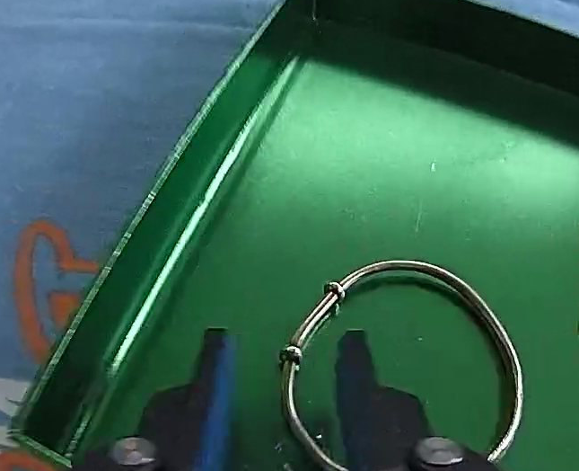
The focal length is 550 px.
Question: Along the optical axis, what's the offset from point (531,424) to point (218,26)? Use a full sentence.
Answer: Along the viewing axis, point (218,26) lies beyond point (531,424) by 3.8 inches.

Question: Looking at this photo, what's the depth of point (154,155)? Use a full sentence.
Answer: Seen from the camera, point (154,155) lies at a depth of 7.7 inches.

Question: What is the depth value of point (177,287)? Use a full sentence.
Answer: The camera is separated from point (177,287) by 6.4 inches.

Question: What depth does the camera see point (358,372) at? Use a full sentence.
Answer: The distance between the lens and point (358,372) is 4.2 inches.

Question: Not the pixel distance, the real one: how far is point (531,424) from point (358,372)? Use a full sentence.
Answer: Point (358,372) lies at a distance from point (531,424) of about 3.0 inches.

